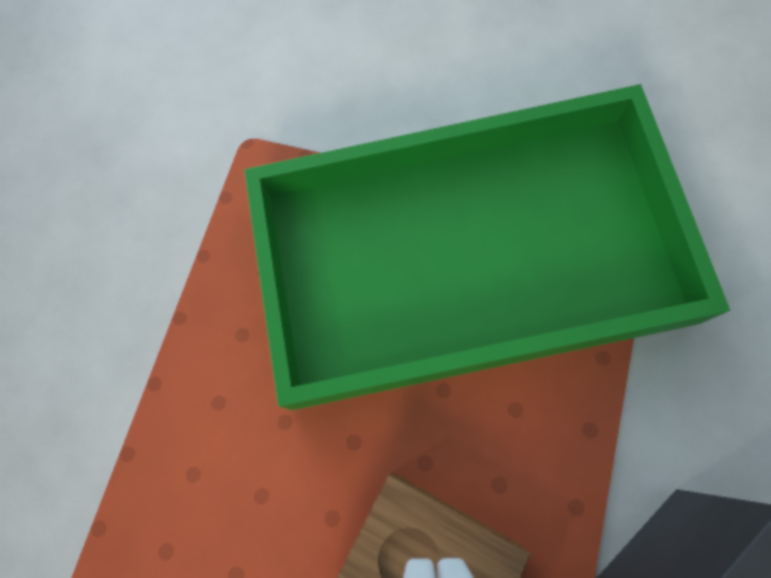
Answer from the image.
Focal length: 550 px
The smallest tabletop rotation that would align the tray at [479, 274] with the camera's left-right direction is 11°.
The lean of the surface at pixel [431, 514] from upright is 90°.
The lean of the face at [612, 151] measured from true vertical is 90°.
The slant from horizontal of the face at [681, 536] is 90°.
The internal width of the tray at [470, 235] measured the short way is 10.0cm.
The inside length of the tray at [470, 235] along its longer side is 18.0cm.
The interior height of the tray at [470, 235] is 2.0cm.
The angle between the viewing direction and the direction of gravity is 17°.
